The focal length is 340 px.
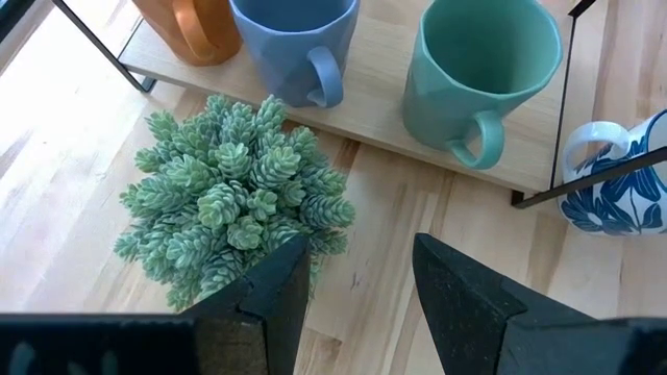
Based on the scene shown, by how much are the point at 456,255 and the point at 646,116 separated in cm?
41.1

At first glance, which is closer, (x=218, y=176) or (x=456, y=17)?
(x=218, y=176)

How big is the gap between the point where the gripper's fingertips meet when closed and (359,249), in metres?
0.199

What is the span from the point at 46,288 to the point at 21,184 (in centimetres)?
10.4

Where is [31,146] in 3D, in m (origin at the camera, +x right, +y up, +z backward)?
(-0.298, 0.043, -0.327)

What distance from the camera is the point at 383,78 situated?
1.011 feet

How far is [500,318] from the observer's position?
6.1 cm

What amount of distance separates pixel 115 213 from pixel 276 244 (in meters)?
0.213

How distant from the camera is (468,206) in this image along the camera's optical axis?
320 millimetres

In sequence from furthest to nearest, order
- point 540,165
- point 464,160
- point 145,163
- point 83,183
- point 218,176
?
point 83,183
point 540,165
point 464,160
point 145,163
point 218,176

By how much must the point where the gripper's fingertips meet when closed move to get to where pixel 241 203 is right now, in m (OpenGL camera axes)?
(-0.060, 0.012, -0.070)

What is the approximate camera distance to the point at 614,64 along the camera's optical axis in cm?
37.4

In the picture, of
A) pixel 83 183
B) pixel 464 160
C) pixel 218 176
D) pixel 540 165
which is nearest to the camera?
pixel 218 176

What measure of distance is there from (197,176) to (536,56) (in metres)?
0.224

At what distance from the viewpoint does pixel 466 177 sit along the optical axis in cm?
32.9

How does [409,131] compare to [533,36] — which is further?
[409,131]

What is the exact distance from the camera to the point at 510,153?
0.952 ft

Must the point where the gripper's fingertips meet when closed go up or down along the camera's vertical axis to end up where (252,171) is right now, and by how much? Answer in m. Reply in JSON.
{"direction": "up", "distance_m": 0.030}

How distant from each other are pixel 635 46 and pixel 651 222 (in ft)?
0.858

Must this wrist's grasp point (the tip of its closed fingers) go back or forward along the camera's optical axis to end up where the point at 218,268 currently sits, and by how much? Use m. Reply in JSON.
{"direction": "forward", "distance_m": 0.068}

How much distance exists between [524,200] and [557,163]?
0.136 feet

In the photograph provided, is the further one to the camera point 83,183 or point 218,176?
point 83,183

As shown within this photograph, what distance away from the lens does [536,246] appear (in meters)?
0.311

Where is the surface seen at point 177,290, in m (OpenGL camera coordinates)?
(-0.095, -0.060, -0.202)

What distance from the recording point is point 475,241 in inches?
12.24

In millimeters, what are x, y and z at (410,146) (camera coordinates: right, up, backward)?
(64, 38, -290)

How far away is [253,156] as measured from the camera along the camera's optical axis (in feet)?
0.673
